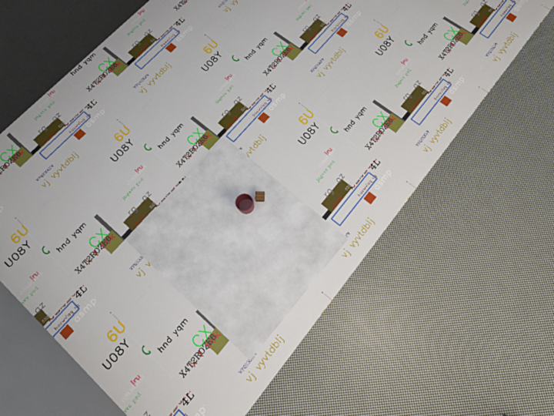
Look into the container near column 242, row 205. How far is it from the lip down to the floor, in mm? 42 mm
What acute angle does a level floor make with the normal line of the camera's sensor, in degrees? 78°
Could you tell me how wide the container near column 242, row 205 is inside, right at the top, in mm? 42 mm
